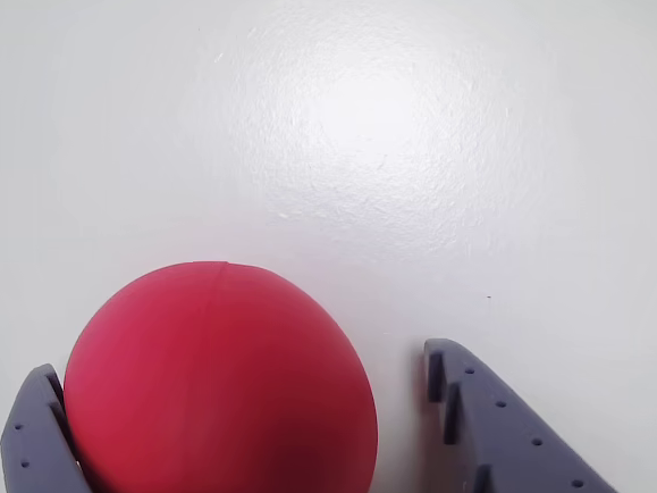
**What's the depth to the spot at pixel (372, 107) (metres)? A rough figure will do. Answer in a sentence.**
The spot at pixel (372, 107) lies at roughly 0.15 m from the camera.

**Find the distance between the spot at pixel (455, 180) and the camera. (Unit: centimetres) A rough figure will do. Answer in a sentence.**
In this image, the depth of the spot at pixel (455, 180) is roughly 15 cm.

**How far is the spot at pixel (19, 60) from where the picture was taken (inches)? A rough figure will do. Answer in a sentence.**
The estimated depth of the spot at pixel (19, 60) from the camera is 6 in.

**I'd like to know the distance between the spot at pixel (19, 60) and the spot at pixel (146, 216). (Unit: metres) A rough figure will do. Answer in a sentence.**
From the spot at pixel (19, 60) to the spot at pixel (146, 216) it is 0.07 m.

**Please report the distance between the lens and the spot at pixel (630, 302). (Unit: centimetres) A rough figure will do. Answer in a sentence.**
The estimated depth of the spot at pixel (630, 302) from the camera is 15 cm.

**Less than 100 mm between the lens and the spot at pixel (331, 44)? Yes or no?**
no

